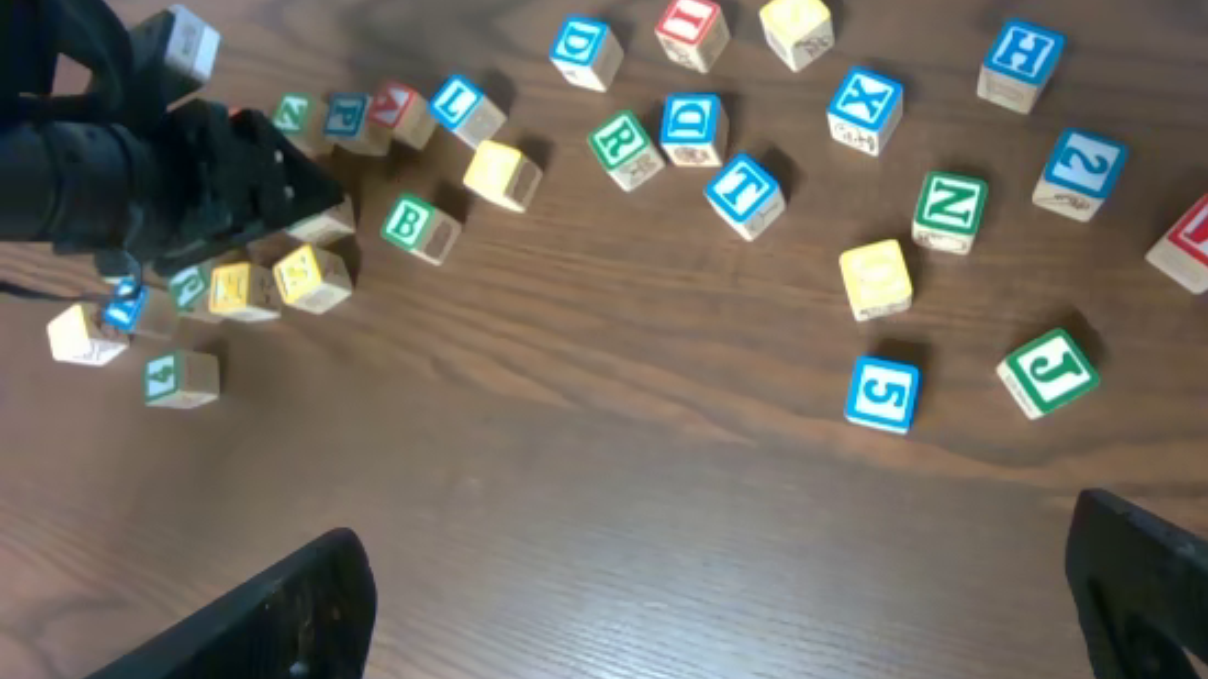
> Ranking the objects by how close they appear to the image's bottom edge, closest first, does the blue-lettered cube at (866, 106) rank above the yellow cube at (870, 264)?
no
> Taking max over x of the image's centre point and the blue-lettered cube at (866, 106), which would be picked, the object or the centre?
the object
> To get the yellow cube at (870, 264) more centred, should the arm rotate the camera a bit right?
yes
